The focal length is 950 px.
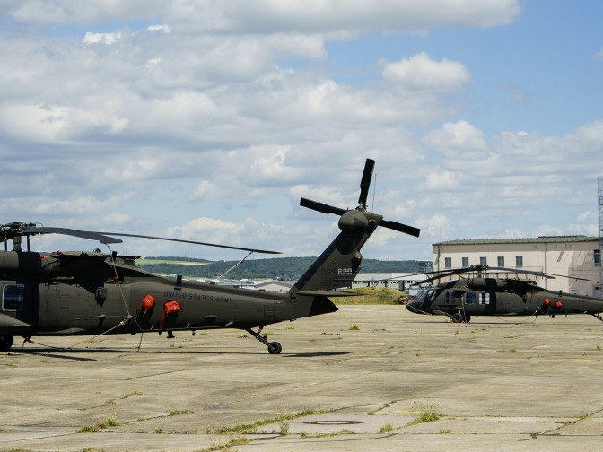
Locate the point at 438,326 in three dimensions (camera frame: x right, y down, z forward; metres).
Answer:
(7.54, 5.57, 52.16)

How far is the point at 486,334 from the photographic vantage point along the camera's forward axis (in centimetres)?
4450

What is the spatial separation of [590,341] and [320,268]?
14.1 m

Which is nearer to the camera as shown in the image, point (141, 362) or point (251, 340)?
point (141, 362)

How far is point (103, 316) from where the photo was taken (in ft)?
99.8

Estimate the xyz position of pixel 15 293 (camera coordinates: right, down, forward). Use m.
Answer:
(-8.96, 2.13, 30.38)

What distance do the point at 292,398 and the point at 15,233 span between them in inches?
568

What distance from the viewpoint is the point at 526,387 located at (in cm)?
2045

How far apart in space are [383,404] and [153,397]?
4673 millimetres

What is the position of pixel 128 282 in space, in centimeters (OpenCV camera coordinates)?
(-552, 180, 3084)

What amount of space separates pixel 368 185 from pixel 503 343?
10.1 m

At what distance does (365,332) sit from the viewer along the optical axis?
46743 mm

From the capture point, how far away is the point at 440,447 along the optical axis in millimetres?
12555

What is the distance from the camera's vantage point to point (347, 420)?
15.8 meters

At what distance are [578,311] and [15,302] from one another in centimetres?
3456

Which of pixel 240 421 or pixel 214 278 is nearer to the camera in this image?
pixel 240 421

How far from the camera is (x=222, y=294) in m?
30.6

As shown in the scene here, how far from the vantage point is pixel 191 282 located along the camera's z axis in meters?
30.8

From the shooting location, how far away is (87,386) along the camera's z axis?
21149 millimetres

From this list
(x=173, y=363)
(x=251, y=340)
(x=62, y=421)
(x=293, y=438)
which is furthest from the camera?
(x=251, y=340)

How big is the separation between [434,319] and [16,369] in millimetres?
41093

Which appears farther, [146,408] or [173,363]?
[173,363]

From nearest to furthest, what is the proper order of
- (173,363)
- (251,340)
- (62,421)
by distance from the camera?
(62,421) < (173,363) < (251,340)
